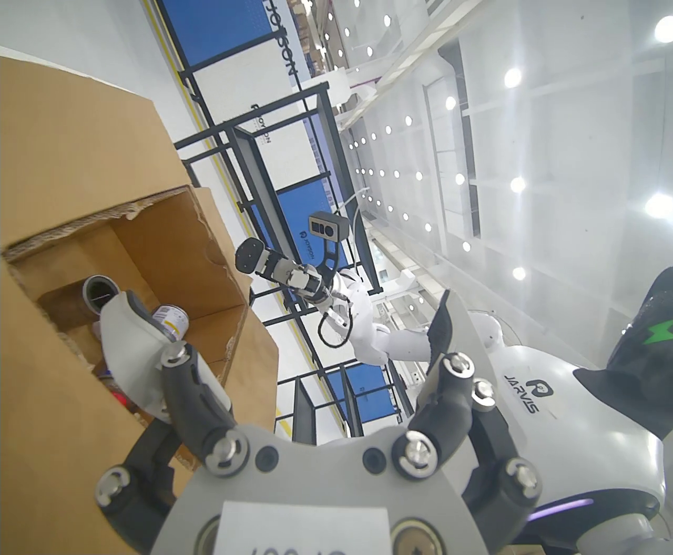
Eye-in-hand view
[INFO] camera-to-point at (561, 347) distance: 13.7 feet
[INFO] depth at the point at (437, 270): 20.1 feet
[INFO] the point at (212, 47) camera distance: 7.9 feet
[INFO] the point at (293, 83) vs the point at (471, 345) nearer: the point at (471, 345)
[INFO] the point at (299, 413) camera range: 5.2 feet
